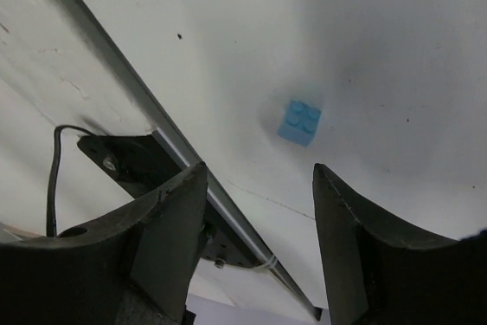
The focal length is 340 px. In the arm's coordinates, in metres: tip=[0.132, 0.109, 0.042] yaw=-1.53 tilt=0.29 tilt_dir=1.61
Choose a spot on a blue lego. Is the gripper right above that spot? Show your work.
Blue lego: pixel (297, 129)
Where the gripper would land: (281, 112)
Gap right in the image ≈ 0.011 m
Gap up in the image ≈ 0.009 m, after correcting for the viewing angle (in raw pixels, the point is below the landing spot)
Image right, in the arm's axes = (cos(yaw), sin(yaw)) = (cos(-1.53), sin(-1.53)) = (0.041, -0.999)
Image up, in the arm's axes = (-sin(yaw), cos(yaw)) = (0.999, 0.041)
Move = gap right × image right + gap up × image up = 0.011 × (0.041, -0.999) + 0.009 × (0.999, 0.041) = (0.009, -0.011) m
New position = tip + move = (0.132, 0.109) + (0.009, -0.011) = (0.141, 0.098) m
Length of the move = √(0.009² + (-0.011)²) = 0.014 m
Lined up (within 0.02 m)? 0.014 < 0.02, so yes
